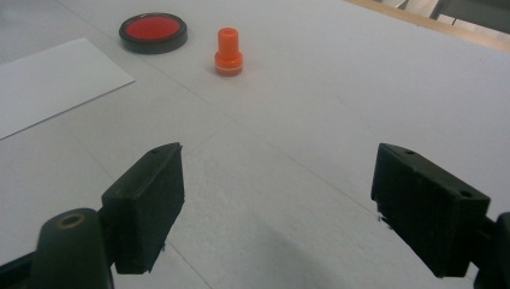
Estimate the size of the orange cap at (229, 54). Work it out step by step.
Real size ≈ 4.0 cm
Endpoints: (229, 28), (229, 75)
Apparent size = 75 − 28 = 47 px
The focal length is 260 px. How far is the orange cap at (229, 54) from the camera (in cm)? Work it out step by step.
Distance from the camera = focal length × real size / apparent size = 260 × 4.0 / 47 = 22.1 cm
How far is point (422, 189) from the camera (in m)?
0.072
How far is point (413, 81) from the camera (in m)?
0.255
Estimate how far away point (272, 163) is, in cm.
18.0
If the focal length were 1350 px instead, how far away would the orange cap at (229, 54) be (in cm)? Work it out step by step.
Distance from the camera = focal length × real size / apparent size = 1350 × 4.0 / 47 = 114.9 cm
